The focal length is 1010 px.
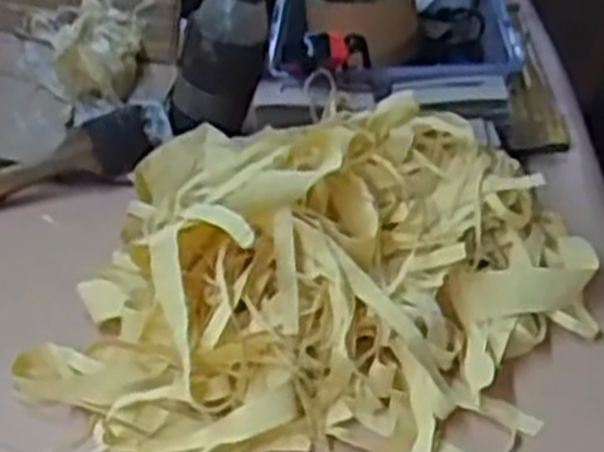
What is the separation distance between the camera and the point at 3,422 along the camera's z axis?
476 millimetres

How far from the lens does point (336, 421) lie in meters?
0.463

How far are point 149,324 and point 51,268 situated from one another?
0.354 ft

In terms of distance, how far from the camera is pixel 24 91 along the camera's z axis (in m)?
0.676

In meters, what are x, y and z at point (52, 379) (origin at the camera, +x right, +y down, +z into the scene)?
(-0.118, 0.073, 0.491)

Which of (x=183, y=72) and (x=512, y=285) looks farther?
(x=183, y=72)

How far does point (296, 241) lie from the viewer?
48.0cm

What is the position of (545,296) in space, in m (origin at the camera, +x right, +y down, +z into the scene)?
(0.122, 0.035, 0.496)

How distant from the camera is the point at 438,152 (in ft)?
1.836

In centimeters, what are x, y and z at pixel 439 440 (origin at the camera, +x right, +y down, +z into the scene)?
(6.1, 9.6, 44.5)

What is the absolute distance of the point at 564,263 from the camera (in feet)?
1.666

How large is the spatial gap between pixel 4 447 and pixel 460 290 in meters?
0.228

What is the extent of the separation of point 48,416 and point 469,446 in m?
0.196

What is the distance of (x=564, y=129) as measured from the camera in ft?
2.276

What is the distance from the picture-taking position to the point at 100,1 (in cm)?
66.7

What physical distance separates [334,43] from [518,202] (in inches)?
6.38

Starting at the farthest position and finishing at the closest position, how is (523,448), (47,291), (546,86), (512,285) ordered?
(546,86), (47,291), (512,285), (523,448)

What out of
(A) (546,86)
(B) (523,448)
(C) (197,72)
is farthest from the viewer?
(A) (546,86)

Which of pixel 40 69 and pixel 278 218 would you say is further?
pixel 40 69

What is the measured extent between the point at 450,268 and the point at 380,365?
0.064m

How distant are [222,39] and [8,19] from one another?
15.0cm

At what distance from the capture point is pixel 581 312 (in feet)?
1.634

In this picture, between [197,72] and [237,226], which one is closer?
[237,226]
